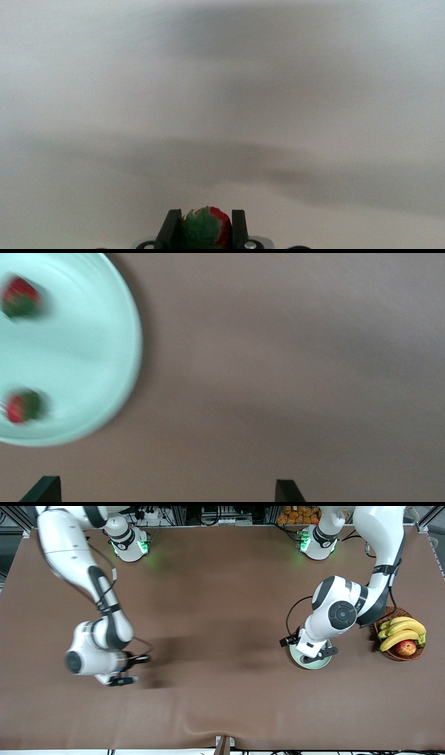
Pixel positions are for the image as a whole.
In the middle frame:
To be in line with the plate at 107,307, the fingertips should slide 0.061 m left.
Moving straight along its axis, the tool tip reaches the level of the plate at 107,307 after 0.151 m.
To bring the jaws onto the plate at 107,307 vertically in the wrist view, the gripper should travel 0.096 m up.
